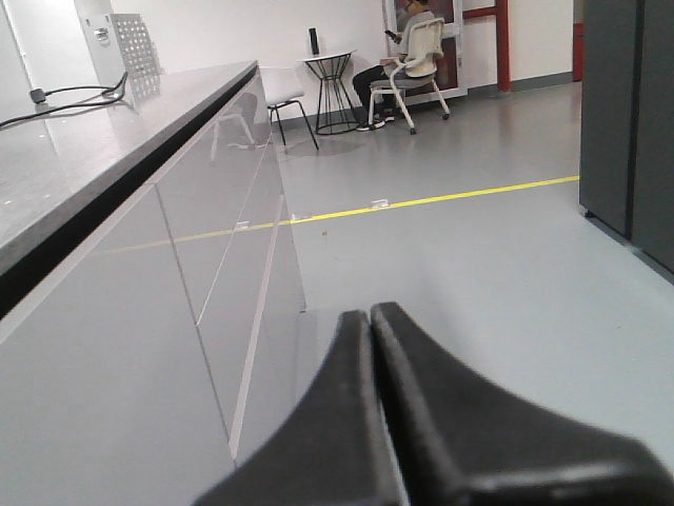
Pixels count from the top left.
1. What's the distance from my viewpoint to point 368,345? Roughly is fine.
roughly 81 millimetres
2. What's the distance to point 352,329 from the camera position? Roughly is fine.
roughly 81 millimetres
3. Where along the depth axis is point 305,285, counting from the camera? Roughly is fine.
roughly 2039 millimetres
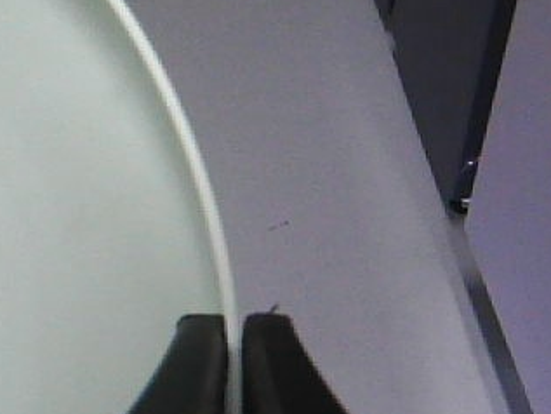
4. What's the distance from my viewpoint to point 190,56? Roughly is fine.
roughly 1604 millimetres
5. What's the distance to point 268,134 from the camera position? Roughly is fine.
roughly 1460 millimetres
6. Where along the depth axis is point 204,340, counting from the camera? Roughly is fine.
roughly 106 millimetres
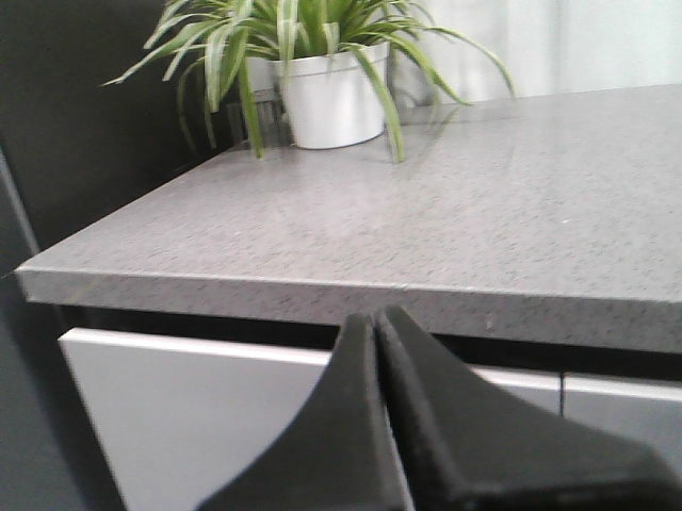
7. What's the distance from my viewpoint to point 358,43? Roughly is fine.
roughly 715 millimetres
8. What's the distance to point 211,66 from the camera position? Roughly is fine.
roughly 629 millimetres
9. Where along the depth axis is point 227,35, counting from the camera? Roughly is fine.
roughly 627 millimetres
